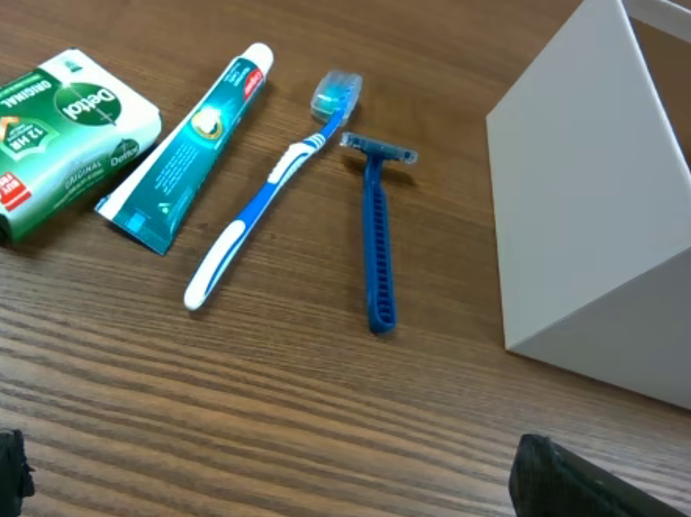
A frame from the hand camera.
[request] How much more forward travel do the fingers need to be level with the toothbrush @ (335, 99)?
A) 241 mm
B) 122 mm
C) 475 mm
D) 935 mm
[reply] A
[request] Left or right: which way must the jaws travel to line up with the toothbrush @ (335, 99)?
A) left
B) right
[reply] B
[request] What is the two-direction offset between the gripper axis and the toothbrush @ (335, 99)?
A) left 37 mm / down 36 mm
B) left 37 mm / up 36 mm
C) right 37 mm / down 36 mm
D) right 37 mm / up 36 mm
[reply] D
